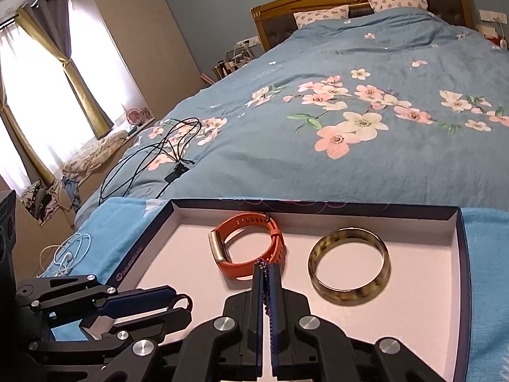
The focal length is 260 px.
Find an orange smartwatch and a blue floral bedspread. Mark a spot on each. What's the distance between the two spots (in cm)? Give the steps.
Orange smartwatch: pixel (232, 271), depth ≈ 20.4 cm
Blue floral bedspread: pixel (398, 105), depth ≈ 48.1 cm
Gap in the image plane ≈ 42.7 cm
Depth gap = 48.1 − 20.4 = 27.7 cm
Straight-line distance = √(gap in the image plane² + depth gap²) = √(42.7² + 27.7²) = 50.9 cm
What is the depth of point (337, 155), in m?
0.395
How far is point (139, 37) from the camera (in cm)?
188.0
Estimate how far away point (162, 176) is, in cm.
69.7
